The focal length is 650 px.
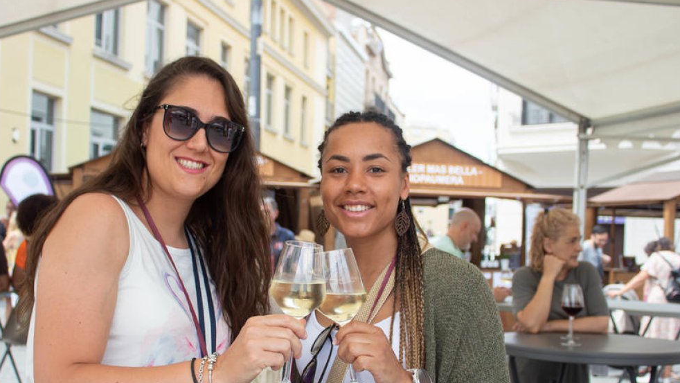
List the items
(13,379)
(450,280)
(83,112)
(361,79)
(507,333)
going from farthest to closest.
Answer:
(361,79)
(83,112)
(13,379)
(507,333)
(450,280)

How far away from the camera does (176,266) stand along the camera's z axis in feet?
5.42

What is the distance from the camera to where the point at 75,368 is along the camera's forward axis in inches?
50.0

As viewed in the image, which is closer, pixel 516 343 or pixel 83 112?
pixel 516 343

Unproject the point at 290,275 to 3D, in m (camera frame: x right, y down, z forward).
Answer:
(-0.10, 0.18, 1.37)

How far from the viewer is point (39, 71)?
40.9 feet

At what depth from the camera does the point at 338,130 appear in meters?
1.85

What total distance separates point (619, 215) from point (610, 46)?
37.0 ft

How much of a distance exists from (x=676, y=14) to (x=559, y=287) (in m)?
1.75

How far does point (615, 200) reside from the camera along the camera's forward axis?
11413mm

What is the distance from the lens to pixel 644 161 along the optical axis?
6.71 metres

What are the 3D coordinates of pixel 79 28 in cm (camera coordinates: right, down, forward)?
(-534, -335, 1318)

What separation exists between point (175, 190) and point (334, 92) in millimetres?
32832

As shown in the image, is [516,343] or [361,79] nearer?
[516,343]

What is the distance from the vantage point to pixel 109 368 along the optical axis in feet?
4.17

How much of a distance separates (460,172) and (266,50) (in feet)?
50.1

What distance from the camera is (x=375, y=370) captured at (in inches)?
51.7

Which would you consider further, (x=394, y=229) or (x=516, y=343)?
(x=516, y=343)

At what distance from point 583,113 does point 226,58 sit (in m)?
16.1

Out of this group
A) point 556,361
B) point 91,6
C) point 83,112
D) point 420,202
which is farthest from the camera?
point 83,112

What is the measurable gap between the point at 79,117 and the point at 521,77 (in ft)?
34.7

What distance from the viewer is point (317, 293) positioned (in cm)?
136

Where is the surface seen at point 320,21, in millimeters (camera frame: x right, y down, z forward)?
(-830, -7367, 28138)
